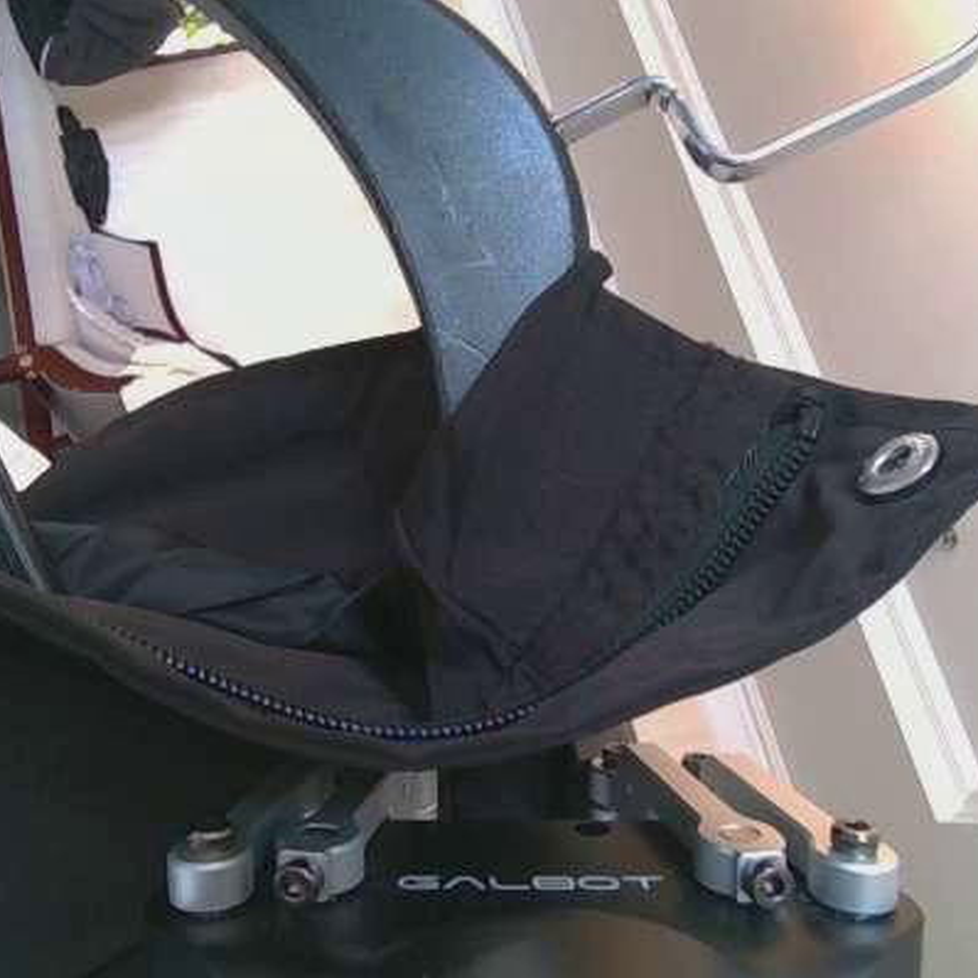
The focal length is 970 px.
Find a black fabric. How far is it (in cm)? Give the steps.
Position in the image: (82, 146)
Endpoints: (73, 111), (101, 225)
Size in pixels = sqrt((101 - 73)^2 + (225 - 111)^2) = 117 px
Actual size ≈ 49.2 cm
Depth = focal length * actual size / size in pixels = 970 * 49.2 / 117 = 407.9 cm
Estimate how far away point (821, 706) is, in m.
3.255
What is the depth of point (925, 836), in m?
2.813
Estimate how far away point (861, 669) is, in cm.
292.9
